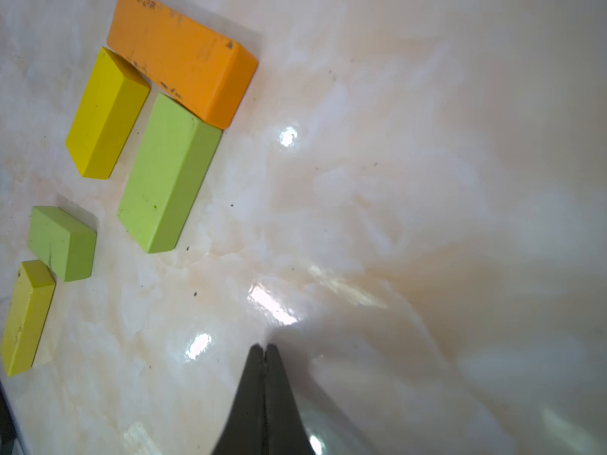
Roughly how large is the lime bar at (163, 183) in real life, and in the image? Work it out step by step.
Actual size ~ 5.9 cm
Endpoints: (140, 246), (190, 112)
Size in the image = sqrt((190 - 140)**2 + (246 - 112)**2) = 143 px
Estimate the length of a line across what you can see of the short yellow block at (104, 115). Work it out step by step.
Actual size ~ 3.3 cm
Endpoints: (78, 106), (132, 126)
Size in the image = sqrt((132 - 78)**2 + (126 - 106)**2) = 58 px
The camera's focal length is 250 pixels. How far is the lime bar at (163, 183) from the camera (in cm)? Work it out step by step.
Distance = focal length * actual size / size in the image = 250 * 5.9 / 143 = 10.3 cm
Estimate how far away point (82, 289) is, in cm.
17.2
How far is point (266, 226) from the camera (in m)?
0.10
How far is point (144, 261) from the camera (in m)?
0.14
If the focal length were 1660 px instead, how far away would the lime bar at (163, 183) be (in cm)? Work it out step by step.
Distance = focal length * actual size / size in the image = 1660 * 5.9 / 143 = 68.5 cm
